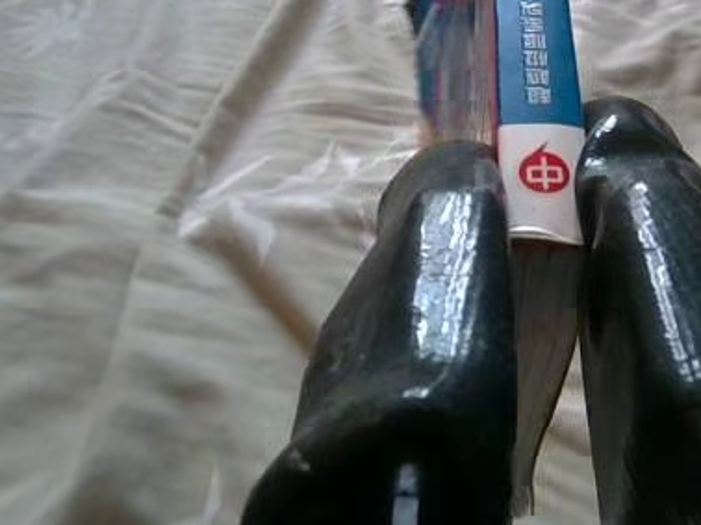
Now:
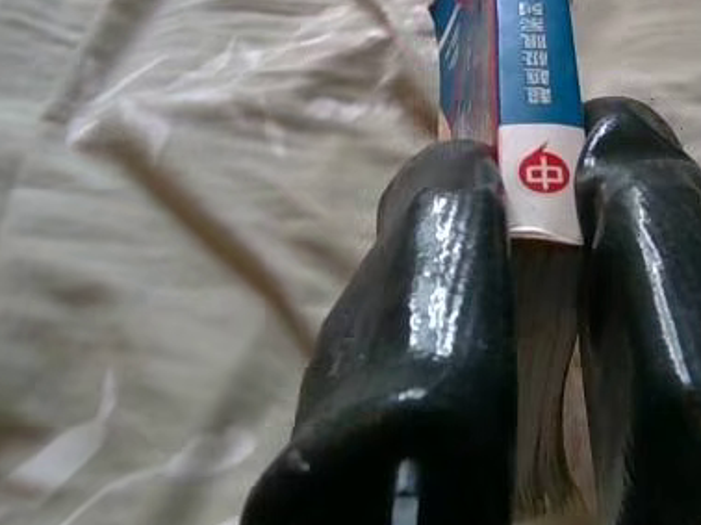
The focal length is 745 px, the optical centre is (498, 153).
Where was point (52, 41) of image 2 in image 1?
[164, 132]
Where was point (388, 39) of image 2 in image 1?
hidden
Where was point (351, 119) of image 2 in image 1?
hidden
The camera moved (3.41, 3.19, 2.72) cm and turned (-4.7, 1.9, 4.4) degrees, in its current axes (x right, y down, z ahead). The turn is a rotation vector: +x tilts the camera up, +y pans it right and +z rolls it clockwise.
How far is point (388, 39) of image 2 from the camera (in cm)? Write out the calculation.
In image 1: hidden, so can't triangulate
Estimated depth ~ 41.6 cm
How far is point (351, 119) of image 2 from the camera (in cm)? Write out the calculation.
In image 1: hidden, so can't triangulate
Estimated depth ~ 38.2 cm
